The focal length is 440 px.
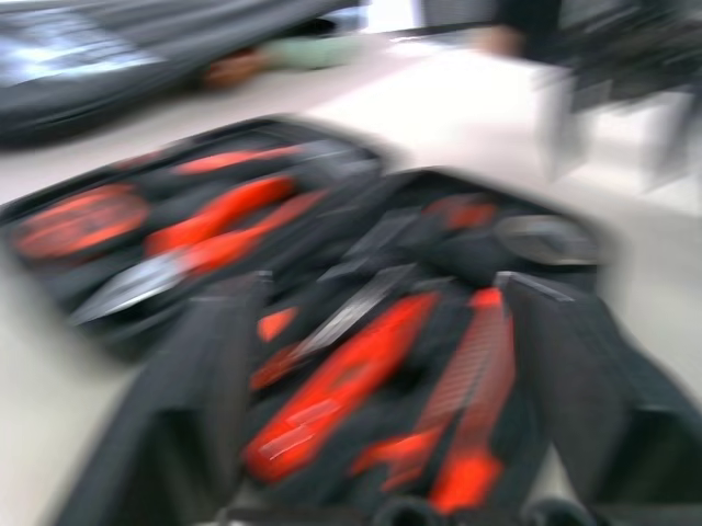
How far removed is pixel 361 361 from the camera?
6.91 inches

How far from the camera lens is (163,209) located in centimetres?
24.7

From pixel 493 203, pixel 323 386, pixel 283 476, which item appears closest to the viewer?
pixel 283 476

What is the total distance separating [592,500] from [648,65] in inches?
9.19

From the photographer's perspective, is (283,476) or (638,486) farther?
(283,476)

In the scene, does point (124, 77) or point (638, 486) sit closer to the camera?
point (638, 486)

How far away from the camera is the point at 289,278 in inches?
8.30

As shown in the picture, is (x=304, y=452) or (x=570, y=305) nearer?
(x=570, y=305)

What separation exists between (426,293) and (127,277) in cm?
14.2

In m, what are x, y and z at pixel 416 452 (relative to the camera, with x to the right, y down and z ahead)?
(0.023, 0.065, 0.149)

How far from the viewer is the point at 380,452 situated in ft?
0.49

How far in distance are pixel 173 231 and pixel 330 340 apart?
0.348ft

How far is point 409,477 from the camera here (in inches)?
5.65

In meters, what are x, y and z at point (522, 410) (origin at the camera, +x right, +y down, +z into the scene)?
(0.066, 0.056, 0.164)

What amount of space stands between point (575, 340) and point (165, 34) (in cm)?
52.6

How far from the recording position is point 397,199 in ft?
0.92

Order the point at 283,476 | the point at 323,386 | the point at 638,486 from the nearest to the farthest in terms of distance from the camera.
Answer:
the point at 638,486, the point at 283,476, the point at 323,386

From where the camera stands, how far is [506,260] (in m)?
0.24

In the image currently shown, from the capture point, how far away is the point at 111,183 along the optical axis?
0.26 meters

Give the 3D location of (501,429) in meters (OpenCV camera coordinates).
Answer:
(0.056, 0.061, 0.158)

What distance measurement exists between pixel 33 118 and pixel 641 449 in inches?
16.98

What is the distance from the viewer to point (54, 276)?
0.639 feet

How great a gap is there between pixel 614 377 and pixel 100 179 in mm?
286
